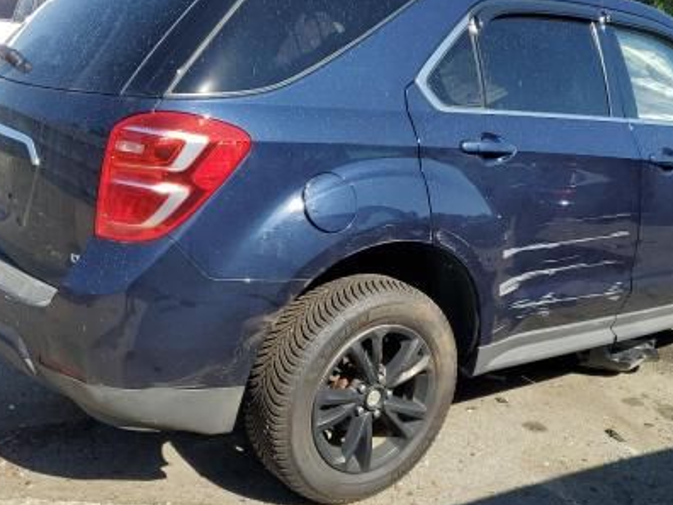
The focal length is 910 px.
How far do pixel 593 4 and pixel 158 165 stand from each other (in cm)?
206

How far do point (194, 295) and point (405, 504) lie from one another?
1.14 m

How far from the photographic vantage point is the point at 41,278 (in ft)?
9.44

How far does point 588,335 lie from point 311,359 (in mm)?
1417

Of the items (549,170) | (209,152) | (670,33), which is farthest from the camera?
(670,33)

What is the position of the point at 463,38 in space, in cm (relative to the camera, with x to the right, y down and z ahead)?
(45, -76, 320)

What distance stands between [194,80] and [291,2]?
455 millimetres

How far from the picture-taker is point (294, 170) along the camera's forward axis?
8.92 feet

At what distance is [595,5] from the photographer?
3686 mm

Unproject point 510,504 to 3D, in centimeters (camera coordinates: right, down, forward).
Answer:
(61, 88, 322)

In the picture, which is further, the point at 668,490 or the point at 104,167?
the point at 668,490

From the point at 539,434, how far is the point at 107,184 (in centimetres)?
211

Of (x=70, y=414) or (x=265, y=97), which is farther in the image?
(x=70, y=414)

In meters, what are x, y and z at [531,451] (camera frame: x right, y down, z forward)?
(0.77, 0.79, 3.63)

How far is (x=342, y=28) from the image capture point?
2.96 m

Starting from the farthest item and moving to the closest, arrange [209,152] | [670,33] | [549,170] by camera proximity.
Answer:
[670,33], [549,170], [209,152]

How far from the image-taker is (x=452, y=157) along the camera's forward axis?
10.1 feet

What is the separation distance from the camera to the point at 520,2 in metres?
3.41

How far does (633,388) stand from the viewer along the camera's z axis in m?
4.32

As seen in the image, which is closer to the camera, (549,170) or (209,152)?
(209,152)

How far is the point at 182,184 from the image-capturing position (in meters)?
2.59

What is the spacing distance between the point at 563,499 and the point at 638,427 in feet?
2.65

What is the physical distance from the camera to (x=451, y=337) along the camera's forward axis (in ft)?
10.6
